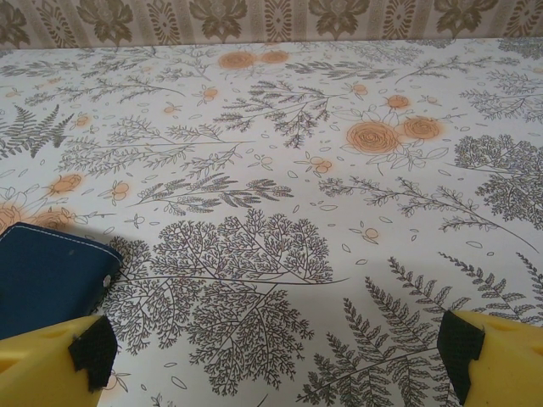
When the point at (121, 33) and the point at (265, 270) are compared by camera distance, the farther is the point at (121, 33).
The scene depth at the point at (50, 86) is 340 mm.
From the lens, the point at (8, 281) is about 171 mm away.
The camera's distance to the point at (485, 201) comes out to 213 mm.
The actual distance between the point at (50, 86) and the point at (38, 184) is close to 153 mm.
